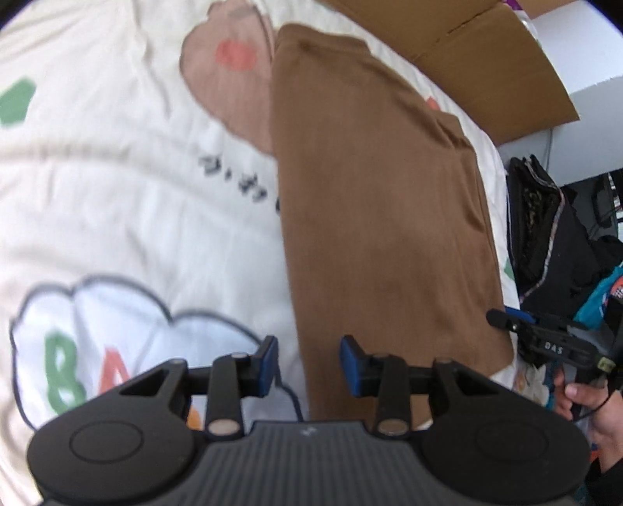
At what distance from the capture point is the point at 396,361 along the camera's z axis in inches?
3.70

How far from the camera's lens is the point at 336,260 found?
19.3 cm

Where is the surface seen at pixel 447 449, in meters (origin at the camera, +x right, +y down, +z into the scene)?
(0.031, 0.039, 0.050)

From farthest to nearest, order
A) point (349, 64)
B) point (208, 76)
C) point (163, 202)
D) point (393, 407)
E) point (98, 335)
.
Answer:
point (349, 64), point (208, 76), point (163, 202), point (98, 335), point (393, 407)

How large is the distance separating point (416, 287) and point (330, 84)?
192 mm

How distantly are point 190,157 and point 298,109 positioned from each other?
0.299ft

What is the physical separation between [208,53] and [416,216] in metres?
0.231

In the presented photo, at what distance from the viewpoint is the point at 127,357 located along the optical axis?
12.9cm

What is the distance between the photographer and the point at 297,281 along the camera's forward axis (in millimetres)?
178

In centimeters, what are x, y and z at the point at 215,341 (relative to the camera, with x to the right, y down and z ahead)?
(-5.4, 3.9, 15.6)

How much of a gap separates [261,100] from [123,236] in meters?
0.146

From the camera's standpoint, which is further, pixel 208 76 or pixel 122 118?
pixel 208 76

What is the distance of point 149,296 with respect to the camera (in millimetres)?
142

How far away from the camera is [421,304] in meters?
0.225

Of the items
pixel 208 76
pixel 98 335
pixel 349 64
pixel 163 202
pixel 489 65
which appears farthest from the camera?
pixel 489 65

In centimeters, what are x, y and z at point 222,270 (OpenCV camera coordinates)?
(-5.2, -0.2, 16.6)

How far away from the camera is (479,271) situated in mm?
276

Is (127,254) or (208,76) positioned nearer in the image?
(127,254)

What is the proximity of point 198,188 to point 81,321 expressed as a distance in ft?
0.351

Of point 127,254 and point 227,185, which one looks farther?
point 227,185

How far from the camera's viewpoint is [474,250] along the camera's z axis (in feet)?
0.898

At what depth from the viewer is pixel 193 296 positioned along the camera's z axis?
15.5 centimetres

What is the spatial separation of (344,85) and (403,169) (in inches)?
3.76
